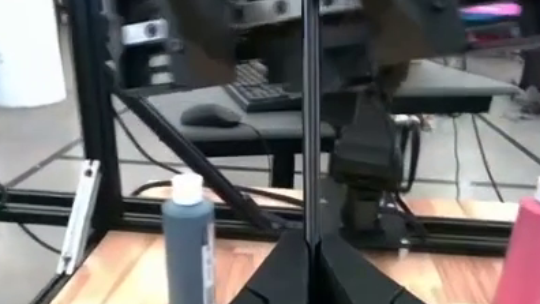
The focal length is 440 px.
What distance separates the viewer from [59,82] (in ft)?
13.409

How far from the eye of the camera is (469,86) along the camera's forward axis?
39.18 inches

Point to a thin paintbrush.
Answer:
(308, 81)

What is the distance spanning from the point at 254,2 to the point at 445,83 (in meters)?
0.934

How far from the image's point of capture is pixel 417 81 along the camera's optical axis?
1057 mm

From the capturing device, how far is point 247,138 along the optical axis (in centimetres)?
86.3

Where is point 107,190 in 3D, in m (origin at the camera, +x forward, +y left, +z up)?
(0.606, 0.224, -0.053)

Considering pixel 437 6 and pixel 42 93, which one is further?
pixel 42 93

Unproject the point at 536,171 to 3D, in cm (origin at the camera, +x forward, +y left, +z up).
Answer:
(321.8, -194.2, -14.1)

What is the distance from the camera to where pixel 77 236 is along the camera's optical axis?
1.801 ft

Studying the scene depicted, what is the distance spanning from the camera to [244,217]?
0.610 m

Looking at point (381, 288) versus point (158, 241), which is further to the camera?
point (158, 241)

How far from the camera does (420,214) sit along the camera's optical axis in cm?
70.1

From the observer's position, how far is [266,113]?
976mm

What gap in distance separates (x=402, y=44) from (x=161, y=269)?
1.528 feet

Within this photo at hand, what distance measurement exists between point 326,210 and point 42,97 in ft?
13.379

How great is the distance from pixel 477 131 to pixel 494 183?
1.332m

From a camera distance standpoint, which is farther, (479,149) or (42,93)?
(42,93)
